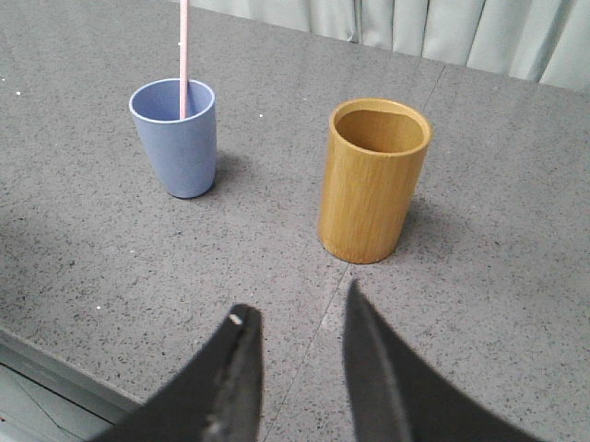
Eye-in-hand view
(1) To set a sponge in the opposite half of the image from the blue cup, should the robot put it in the right or left half?
Solution: Right
(2) Where would the blue cup land, top or bottom, once the image is given a quarter-turn clockwise?
Solution: Top
